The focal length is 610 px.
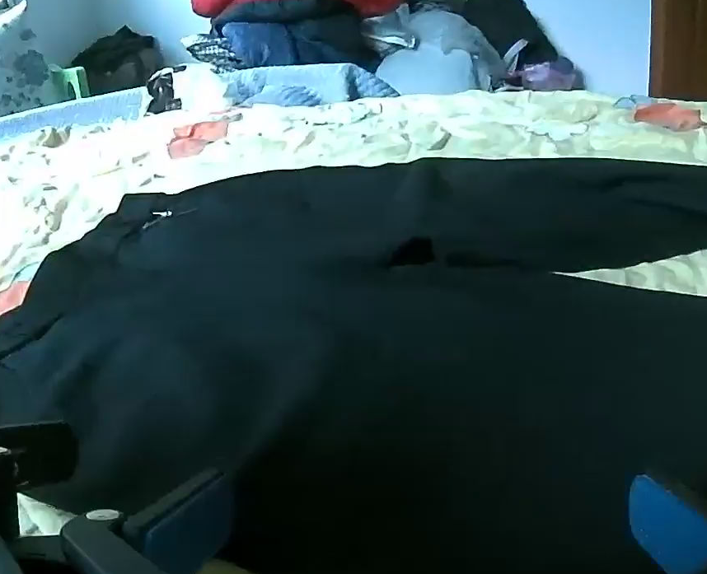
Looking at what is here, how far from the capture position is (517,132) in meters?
0.595

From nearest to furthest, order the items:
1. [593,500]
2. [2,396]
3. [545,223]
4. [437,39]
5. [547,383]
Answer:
1. [593,500]
2. [547,383]
3. [2,396]
4. [545,223]
5. [437,39]

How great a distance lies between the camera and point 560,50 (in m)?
2.285

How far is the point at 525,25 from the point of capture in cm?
217.0

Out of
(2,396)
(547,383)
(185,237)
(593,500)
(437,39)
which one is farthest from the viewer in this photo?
(437,39)

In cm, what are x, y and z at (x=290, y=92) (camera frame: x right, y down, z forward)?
(-12.0, -35.3, 108.4)

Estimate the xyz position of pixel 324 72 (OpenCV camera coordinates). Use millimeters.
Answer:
(-64, -416, 1148)

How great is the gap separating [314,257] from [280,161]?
274 millimetres

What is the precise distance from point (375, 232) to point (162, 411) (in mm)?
172

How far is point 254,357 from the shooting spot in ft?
0.932

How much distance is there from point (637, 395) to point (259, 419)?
15.5 centimetres

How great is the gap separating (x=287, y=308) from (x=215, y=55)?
5.927ft

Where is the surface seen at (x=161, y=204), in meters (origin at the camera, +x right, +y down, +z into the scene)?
(-0.164, -0.071, 0.507)

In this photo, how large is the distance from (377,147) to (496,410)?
1.379ft

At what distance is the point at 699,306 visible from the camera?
27.5 centimetres

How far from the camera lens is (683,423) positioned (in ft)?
0.686

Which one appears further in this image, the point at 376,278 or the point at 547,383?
the point at 376,278

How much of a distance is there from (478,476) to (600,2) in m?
2.463

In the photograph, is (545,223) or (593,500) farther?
(545,223)

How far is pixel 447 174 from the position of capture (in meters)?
0.451

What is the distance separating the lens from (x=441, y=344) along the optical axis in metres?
0.274

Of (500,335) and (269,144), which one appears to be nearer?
(500,335)

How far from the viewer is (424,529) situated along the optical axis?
18.9 centimetres
